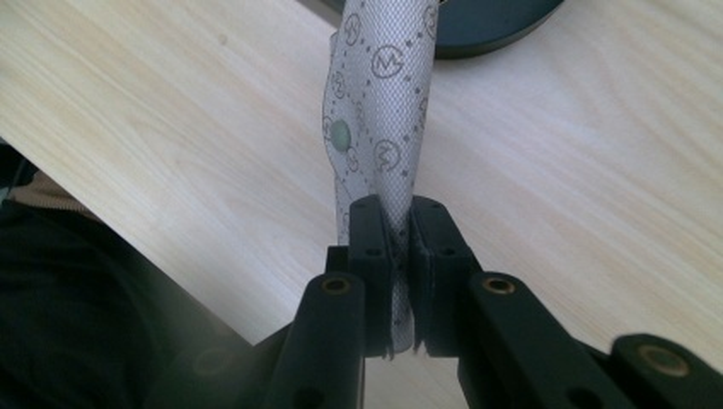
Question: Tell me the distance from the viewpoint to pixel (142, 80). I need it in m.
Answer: Approx. 0.237 m.

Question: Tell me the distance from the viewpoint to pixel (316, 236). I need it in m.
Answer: Approx. 0.233 m.

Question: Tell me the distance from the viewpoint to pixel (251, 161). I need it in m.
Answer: Approx. 0.233 m.

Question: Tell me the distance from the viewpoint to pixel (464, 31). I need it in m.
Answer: Approx. 0.195 m.

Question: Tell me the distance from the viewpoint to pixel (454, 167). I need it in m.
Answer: Approx. 0.215 m.

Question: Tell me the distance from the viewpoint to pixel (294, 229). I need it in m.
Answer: Approx. 0.235 m.

